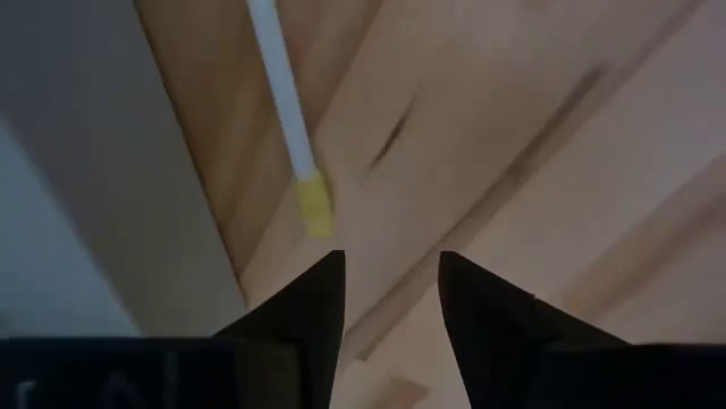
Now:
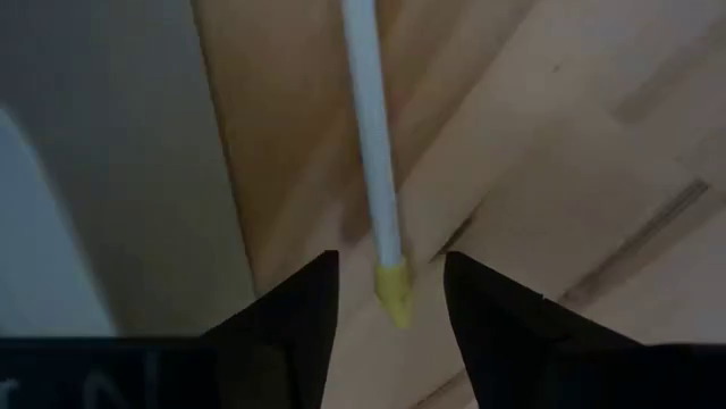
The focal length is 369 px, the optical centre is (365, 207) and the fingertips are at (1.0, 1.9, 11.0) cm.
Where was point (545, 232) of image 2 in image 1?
[469, 129]
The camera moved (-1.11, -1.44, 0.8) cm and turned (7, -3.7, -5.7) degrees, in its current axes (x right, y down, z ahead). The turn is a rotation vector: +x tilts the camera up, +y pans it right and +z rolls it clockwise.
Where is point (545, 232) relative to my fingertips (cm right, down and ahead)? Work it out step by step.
Match in image 1: (469, 129)
Lens distortion: small
With the camera's turn undone = (469, 129) rotated by (-7, 3.7, 5.7) degrees = (498, 186)
Shift in x = 498 - 545 = -47 px
Pixels from centre = 498 - 365 = 133 px
Depth = (focal length * move right - pixels from centre * move ahead) / shift = (369 * (-1.11) - 133 * 0.8) / (-47) = (-409.59 - 106.4) / (-47) = -515.99 / (-47) = 11.0 cm
Right of the camera = (x - centre x) * depth / focal length = (545 - 365) * 11.0 / 369 = 5.4 cm
Down from the camera = (y - centre y) * depth / focal length = (232 - 207) * 11.0 / 369 = 0.7 cm
From the fingertips = (right, down, depth) - fingertips = (5.4, 0.7, 11.0) - (1.0, 1.9, 11.0) = (4.4, -1.2, 0.0) cm
Between the fingers? maybe
